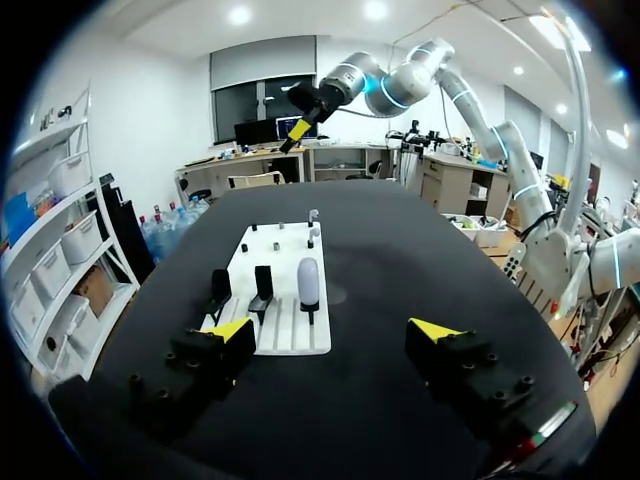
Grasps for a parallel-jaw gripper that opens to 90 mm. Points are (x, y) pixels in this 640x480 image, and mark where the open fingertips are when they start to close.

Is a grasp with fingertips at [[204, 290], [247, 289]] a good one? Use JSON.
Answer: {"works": true}

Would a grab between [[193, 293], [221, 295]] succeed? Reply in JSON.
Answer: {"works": false, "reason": "finger_hits_object"}

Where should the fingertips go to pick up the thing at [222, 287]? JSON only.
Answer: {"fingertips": [[202, 299], [242, 298]]}

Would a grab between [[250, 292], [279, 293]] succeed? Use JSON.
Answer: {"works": true}

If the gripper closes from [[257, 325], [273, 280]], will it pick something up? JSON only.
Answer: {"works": true}

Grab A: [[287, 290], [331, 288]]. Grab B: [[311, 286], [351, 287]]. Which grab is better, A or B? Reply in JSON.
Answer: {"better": "A", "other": "finger_hits_object"}

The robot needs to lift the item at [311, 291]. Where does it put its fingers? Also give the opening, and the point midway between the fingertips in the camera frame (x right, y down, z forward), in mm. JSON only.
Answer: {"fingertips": [[289, 291], [329, 291]], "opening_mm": 44, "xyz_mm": [-23, 52, 227]}

